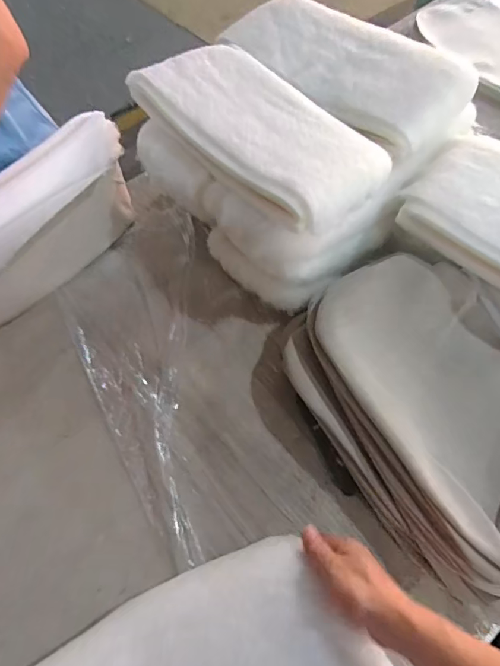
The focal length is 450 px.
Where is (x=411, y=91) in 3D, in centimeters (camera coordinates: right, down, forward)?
(25.0, -37.5, 69.3)

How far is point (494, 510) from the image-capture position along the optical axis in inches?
20.75

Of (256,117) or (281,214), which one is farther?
(256,117)

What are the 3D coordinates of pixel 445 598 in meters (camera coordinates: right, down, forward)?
(0.236, 0.320, 0.538)

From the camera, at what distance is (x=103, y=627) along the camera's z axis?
530 millimetres

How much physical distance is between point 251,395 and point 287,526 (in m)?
0.200

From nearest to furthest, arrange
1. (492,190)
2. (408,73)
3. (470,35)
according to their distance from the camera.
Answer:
(492,190)
(408,73)
(470,35)

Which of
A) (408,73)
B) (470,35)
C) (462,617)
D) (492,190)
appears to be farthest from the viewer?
(470,35)

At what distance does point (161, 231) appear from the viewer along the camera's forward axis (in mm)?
893

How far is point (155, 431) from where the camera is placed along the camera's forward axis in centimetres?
67.1

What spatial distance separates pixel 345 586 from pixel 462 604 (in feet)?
0.594

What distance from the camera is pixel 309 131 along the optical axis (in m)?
0.689

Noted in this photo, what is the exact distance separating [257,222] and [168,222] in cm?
30.5

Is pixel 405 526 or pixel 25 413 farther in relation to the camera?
pixel 25 413

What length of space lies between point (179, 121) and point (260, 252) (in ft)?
0.845

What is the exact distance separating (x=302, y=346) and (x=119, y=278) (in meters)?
0.377

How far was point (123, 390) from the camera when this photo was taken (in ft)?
2.403

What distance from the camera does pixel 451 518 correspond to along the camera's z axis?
500 mm

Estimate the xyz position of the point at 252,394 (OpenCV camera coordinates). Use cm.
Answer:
(0.4, 9.7, 71.0)

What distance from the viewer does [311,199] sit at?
59.5cm

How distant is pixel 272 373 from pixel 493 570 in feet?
1.269

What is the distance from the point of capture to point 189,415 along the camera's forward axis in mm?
693

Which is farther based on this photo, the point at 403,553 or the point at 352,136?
the point at 352,136
